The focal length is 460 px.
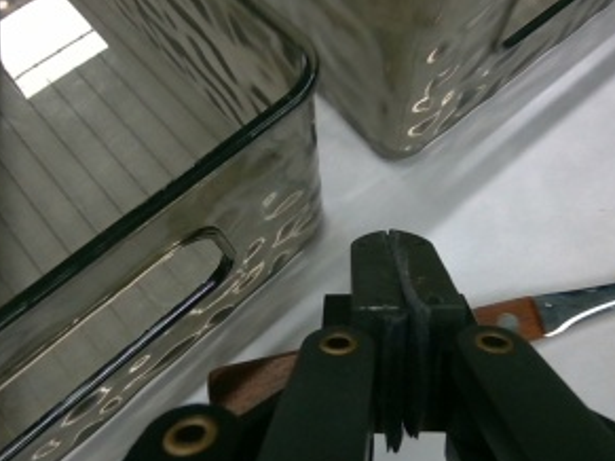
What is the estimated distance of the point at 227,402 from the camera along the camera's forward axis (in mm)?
102

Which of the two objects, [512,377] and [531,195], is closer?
[512,377]

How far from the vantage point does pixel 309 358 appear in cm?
6.6

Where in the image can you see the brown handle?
(510, 318)

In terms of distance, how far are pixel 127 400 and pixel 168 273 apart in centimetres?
3.8

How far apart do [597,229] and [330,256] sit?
89mm

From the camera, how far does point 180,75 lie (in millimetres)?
175

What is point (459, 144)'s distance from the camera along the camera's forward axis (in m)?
0.159

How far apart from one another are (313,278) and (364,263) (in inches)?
2.30

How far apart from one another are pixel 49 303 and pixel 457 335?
63 mm

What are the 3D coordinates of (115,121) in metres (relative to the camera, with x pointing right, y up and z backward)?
(-0.069, 0.039, -0.172)

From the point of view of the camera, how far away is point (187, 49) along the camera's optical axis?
0.145 m

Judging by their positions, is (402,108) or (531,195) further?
(531,195)

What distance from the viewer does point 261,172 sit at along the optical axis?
0.091 meters

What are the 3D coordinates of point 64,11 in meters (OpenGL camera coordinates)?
(-0.096, 0.087, -0.192)

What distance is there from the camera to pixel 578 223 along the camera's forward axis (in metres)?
0.145

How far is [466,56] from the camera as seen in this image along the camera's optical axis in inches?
4.77

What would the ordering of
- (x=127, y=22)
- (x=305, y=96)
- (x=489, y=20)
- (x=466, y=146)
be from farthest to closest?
(x=127, y=22)
(x=466, y=146)
(x=489, y=20)
(x=305, y=96)
